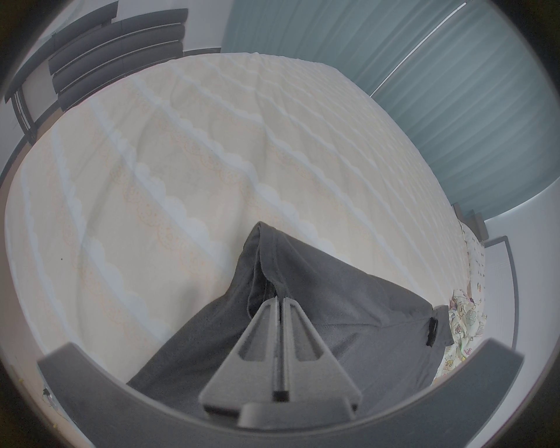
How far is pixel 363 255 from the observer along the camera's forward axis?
0.568ft

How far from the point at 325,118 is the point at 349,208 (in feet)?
0.686

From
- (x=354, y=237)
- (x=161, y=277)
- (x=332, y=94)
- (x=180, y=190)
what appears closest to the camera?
(x=161, y=277)

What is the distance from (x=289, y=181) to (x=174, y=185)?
0.383 feet

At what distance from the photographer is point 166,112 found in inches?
5.35

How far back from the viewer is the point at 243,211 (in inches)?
5.23

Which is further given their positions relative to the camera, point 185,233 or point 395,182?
point 395,182

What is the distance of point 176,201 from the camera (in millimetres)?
114

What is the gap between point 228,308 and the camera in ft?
0.313

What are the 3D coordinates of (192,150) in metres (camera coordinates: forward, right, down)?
(0.135, -0.090, -0.077)

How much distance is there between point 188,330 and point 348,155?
0.312 m

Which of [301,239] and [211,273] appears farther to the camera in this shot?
[301,239]

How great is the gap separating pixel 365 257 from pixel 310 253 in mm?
88

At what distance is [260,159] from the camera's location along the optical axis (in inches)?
6.33

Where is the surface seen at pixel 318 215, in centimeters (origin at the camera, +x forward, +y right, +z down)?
(16.4, 4.3, -0.8)

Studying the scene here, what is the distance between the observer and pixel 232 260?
11.6 cm

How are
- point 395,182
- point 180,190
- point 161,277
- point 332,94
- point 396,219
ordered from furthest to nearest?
point 332,94 > point 395,182 > point 396,219 > point 180,190 > point 161,277

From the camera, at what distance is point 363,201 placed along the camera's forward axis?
0.209m

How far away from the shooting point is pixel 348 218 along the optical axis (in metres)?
0.182

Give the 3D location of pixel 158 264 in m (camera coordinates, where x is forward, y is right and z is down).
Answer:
(0.094, -0.092, 0.031)

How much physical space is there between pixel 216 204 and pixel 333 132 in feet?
0.836

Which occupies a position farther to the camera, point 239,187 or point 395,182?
point 395,182

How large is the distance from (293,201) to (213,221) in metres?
0.082
